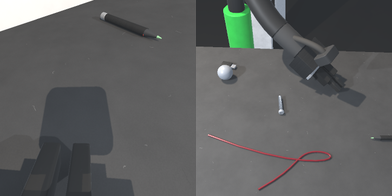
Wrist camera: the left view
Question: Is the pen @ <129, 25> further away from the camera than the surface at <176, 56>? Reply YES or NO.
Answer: YES

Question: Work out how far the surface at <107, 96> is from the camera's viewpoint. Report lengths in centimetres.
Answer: 13 cm

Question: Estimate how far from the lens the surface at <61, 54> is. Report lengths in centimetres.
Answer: 17 cm

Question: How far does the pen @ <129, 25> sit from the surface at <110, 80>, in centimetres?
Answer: 9 cm

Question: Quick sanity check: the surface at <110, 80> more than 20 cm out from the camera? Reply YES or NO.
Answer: NO

